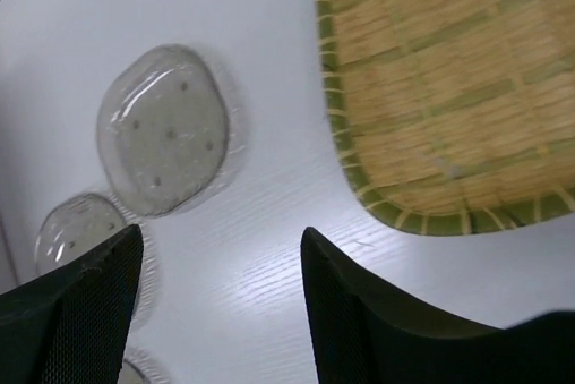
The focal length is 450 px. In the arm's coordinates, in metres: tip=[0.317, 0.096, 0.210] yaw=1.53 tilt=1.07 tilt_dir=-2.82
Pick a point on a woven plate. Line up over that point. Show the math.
Woven plate: at (455, 13)
Spot straight below the gripper: (382, 229)
Gap right in the picture: about 0.054 m
Gap up in the picture: about 0.136 m
Picture right, in the arm's axes = (cos(yaw), sin(yaw)) = (cos(1.53), sin(1.53)) = (0.041, 0.999)
Picture up, in the arm's axes = (-sin(yaw), cos(yaw)) = (-0.999, 0.041)
Move = gap right * picture right + gap up * picture up = 0.054 * (0.041, 0.999) + 0.136 * (-0.999, 0.041) = (-0.134, 0.060) m
Target = tip + move = (0.317, 0.096) + (-0.134, 0.060) = (0.183, 0.156) m
Distance to move = sqrt((-0.134)^2 + 0.060^2) = 0.147 m
Already lined up (within 0.02 m)? 0.147 >= 0.02, so no
